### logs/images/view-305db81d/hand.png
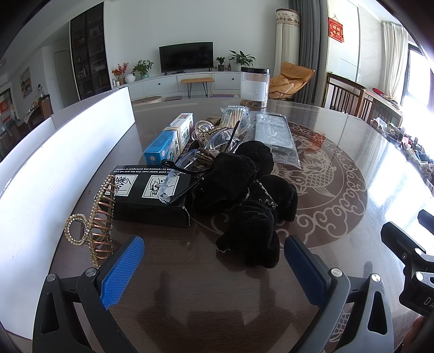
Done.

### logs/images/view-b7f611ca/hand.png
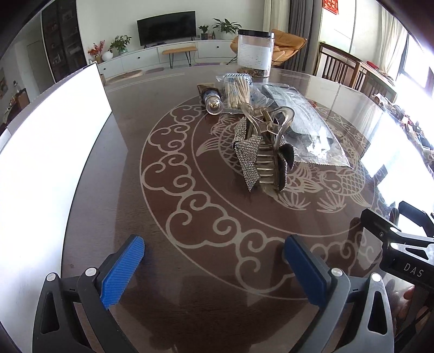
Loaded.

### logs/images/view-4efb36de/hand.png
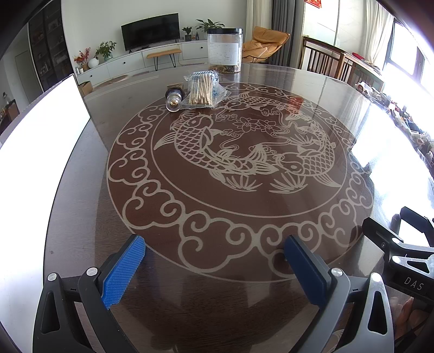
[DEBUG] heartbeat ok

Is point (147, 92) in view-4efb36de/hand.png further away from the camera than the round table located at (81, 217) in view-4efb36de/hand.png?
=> Yes
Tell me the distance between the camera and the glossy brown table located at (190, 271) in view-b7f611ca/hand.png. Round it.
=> 10 centimeters
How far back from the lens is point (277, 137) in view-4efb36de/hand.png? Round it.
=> 18 centimeters
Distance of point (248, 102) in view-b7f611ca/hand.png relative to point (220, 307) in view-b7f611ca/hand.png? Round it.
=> 24 centimeters
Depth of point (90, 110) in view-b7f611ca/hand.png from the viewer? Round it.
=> 17 centimeters
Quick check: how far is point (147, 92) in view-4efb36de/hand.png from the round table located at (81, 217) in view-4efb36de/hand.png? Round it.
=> 26 centimeters
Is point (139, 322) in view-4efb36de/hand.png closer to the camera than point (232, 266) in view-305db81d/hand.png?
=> Yes
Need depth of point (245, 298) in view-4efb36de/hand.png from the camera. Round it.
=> 9 centimeters
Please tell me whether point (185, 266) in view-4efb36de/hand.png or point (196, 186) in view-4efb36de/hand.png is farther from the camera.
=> Point (196, 186) in view-4efb36de/hand.png
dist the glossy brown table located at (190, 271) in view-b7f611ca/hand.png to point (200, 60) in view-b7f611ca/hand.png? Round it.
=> 282 centimeters
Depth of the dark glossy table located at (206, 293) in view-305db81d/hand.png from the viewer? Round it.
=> 12 centimeters
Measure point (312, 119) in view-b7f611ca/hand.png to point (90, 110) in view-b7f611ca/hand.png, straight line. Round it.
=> 32 centimeters
